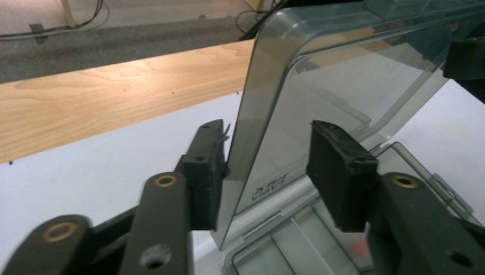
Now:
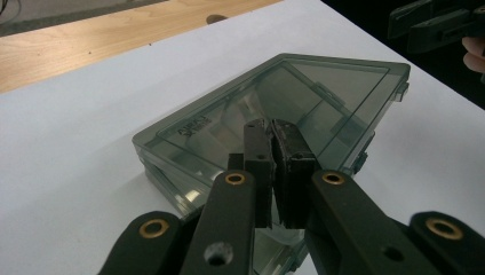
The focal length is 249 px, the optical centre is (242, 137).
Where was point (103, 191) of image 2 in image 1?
out of view
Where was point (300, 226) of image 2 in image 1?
on the gripper
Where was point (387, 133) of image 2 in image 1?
out of view
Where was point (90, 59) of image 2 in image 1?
[173, 99]
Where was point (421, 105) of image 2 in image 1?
out of view
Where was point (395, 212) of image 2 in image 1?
out of view
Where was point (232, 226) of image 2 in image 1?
on the gripper
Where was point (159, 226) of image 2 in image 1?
on the gripper
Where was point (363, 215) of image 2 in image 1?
on the gripper
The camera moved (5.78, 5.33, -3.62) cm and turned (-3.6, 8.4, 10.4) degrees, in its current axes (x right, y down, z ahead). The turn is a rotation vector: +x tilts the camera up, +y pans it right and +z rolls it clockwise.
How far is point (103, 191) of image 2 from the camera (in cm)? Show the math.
In image 1: out of view, so can't triangulate
Depth ≈ 19.6 cm
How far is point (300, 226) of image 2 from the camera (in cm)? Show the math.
In image 1: it moves with the camera, so can't triangulate
Depth ≈ 8.4 cm
